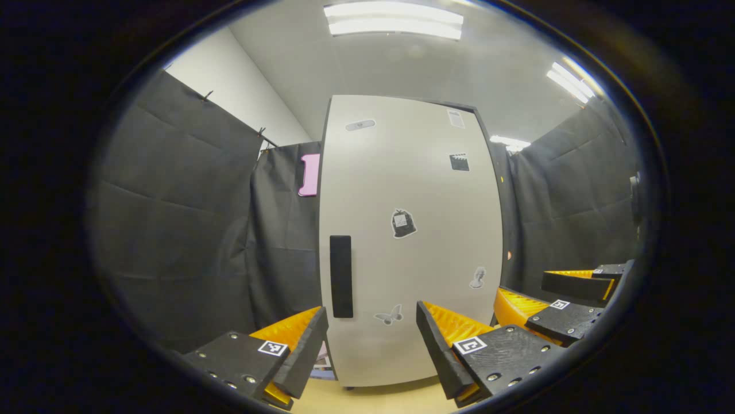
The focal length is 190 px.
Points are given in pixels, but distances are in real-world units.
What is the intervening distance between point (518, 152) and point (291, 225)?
172.8 centimetres

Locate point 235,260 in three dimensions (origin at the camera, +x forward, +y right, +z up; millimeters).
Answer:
(893, -822, -364)

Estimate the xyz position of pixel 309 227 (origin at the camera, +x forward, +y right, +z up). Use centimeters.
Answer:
(118.3, -38.1, -14.1)

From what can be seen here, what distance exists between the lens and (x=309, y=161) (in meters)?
1.354

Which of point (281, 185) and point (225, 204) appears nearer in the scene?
point (225, 204)

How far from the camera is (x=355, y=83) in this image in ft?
6.514

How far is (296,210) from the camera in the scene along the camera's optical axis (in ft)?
3.987

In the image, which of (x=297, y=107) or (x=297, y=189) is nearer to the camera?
(x=297, y=189)

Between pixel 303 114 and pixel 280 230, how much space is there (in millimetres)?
2577

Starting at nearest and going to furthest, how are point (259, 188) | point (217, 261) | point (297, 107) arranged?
point (217, 261), point (259, 188), point (297, 107)

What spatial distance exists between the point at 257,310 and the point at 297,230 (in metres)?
0.704

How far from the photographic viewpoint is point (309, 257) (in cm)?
109.3

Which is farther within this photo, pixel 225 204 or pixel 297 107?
pixel 297 107

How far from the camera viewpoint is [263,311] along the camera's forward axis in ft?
2.908

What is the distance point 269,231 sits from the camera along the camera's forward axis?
1108mm

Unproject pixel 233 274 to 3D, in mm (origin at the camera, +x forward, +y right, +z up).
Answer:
(837, -813, -450)

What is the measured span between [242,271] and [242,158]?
0.909 metres

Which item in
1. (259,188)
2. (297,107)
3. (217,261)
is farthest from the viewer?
(297,107)

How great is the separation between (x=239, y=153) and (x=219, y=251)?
78.9 cm

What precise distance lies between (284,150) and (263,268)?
1.074 meters

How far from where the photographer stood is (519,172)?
88.8 cm

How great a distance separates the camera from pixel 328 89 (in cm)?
210.2

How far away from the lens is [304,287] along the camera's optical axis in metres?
1.010
